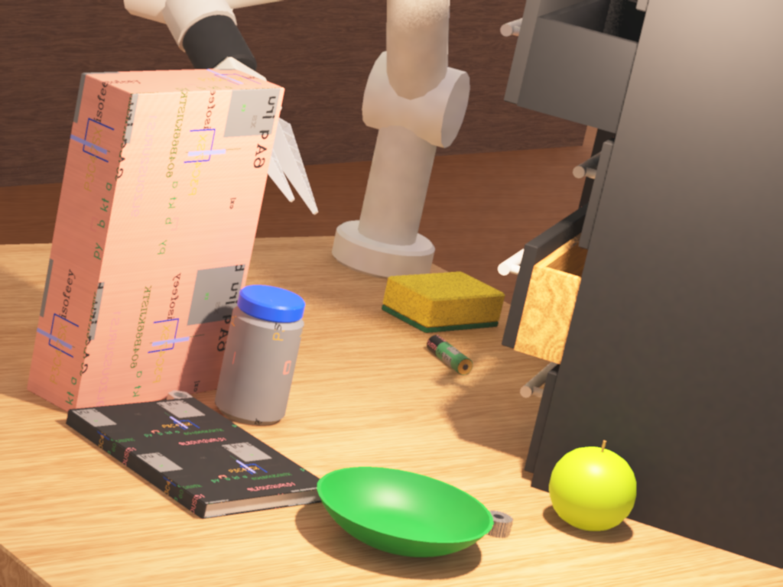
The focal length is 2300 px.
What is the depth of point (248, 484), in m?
1.869
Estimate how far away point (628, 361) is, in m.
1.981
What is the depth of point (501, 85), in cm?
724.2
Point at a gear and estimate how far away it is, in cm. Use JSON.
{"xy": [501, 524], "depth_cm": 190.4}
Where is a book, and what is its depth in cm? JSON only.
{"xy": [196, 456], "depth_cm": 190.2}
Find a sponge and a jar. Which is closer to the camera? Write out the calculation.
Sponge: at (443, 302), depth ≈ 239.9 cm
Jar: at (260, 355), depth ≈ 201.3 cm
Comparison: 201.3 < 239.9
Answer: jar
